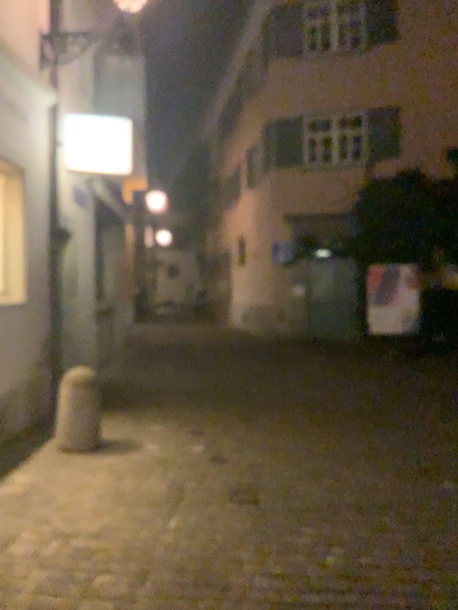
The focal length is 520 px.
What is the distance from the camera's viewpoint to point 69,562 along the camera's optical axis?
274cm

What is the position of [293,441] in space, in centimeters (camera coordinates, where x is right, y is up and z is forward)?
(62, -136, 499)

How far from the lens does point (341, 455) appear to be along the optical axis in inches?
183

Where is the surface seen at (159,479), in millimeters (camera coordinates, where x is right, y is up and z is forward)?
(-509, -1349, 3906)

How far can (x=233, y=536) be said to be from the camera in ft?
10.1

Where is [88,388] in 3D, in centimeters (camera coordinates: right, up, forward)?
(-122, -79, 457)

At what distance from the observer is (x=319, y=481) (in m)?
4.00

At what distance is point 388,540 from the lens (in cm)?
312

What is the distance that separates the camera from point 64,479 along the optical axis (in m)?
3.81

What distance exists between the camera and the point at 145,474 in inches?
157

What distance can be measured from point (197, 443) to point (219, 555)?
1.97 meters

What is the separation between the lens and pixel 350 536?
3148 millimetres

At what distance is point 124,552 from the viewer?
284cm

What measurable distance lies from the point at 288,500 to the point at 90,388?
1.98m
